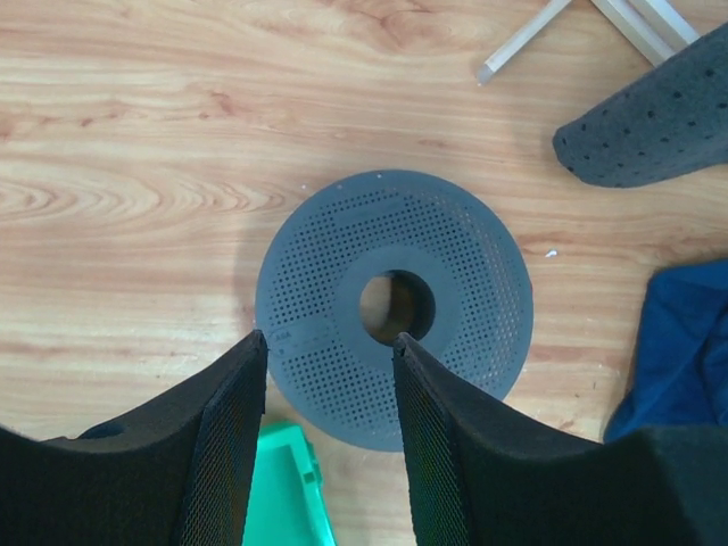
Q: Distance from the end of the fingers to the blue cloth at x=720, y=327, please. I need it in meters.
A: The fingertips are 0.425 m from the blue cloth at x=720, y=327.
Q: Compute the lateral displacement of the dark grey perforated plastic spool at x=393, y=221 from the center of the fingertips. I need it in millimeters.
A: My estimate is 43 mm right.
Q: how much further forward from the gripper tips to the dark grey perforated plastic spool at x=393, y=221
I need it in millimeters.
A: It's 178 mm.
